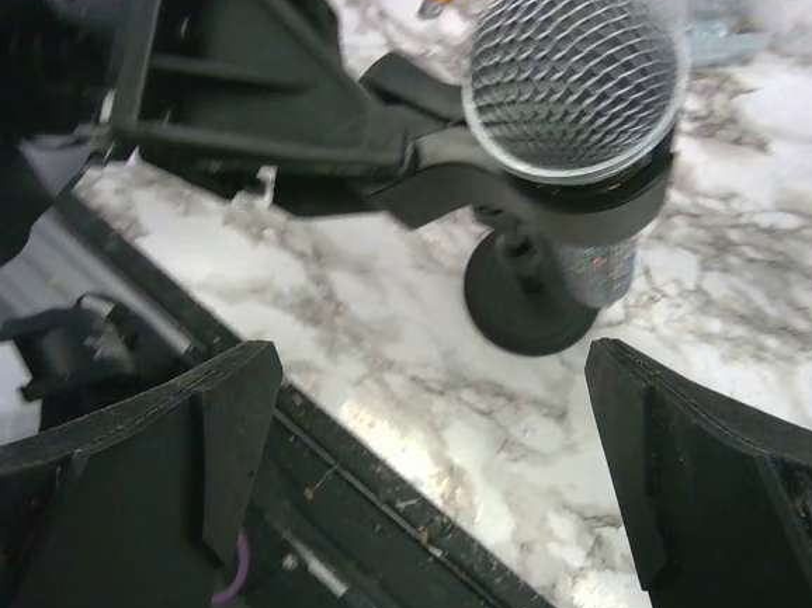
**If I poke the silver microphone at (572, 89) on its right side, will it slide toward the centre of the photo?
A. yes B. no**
A

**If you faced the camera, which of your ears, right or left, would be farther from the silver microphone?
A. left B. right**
B

